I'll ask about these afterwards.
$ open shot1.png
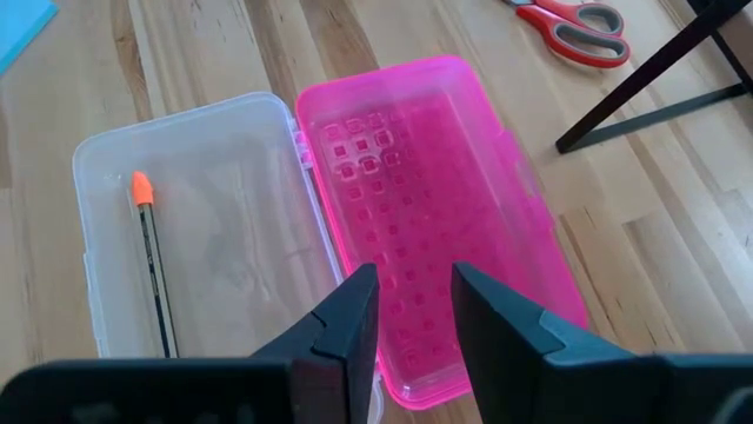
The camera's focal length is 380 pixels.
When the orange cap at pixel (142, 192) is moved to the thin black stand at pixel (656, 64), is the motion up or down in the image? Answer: Up.
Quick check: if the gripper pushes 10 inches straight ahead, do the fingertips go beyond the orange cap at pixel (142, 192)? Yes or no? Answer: Yes.
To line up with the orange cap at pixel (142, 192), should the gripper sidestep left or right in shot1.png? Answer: Left.
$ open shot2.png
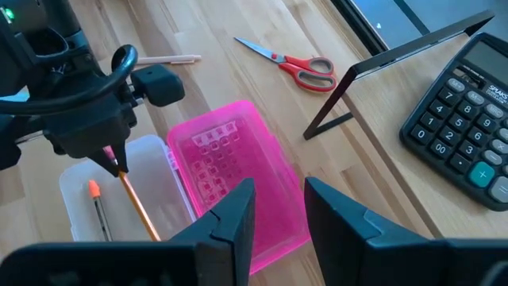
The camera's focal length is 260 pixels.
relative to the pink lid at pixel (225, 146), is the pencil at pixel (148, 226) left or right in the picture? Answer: Left.
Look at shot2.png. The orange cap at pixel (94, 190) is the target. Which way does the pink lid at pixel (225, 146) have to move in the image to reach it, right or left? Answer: Left.
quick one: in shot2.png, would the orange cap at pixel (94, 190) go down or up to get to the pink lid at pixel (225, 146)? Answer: Up.
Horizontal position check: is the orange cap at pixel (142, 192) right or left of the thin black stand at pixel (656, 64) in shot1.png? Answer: Left.
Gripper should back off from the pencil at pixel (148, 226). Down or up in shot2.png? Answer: Up.
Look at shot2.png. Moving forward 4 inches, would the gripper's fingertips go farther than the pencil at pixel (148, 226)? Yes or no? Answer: No.
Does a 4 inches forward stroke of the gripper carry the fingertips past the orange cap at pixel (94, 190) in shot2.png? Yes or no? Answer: No.
